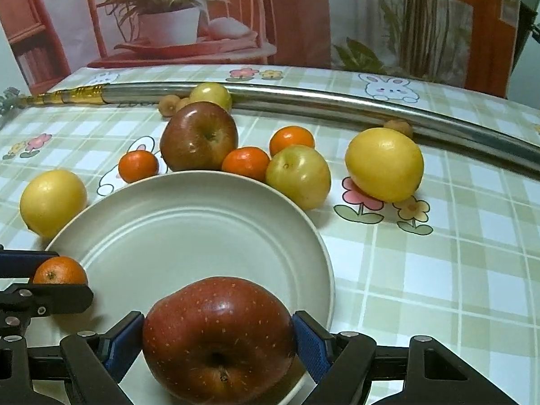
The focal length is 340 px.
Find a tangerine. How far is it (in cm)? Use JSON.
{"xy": [287, 135], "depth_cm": 26.6}
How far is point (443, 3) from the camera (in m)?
0.40
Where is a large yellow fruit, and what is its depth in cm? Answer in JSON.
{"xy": [382, 160], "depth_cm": 21.4}
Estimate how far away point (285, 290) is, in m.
0.20
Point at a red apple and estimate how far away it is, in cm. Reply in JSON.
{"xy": [220, 343], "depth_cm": 11.6}
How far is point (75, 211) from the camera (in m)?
0.26
